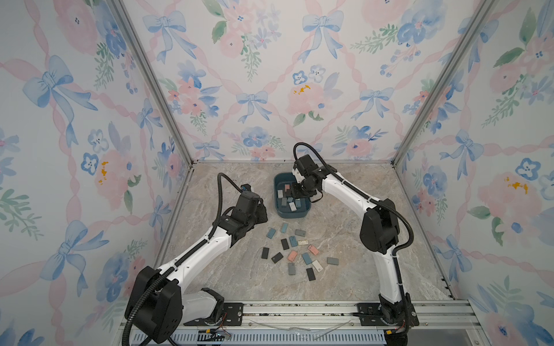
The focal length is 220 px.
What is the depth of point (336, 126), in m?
1.094
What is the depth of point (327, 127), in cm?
109.3
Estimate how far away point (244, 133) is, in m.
1.123
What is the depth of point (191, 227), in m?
0.973
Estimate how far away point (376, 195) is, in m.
1.087
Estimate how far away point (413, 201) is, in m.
1.115
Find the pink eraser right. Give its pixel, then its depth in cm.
(310, 247), 90.4 cm
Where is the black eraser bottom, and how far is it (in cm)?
(311, 274), 84.2 cm
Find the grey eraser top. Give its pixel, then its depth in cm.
(299, 232), 95.5 cm
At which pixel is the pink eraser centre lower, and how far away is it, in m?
(293, 255), 0.887 m
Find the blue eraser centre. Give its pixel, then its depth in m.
(293, 242), 0.922 m
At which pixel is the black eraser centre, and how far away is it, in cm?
(284, 242), 92.2 cm
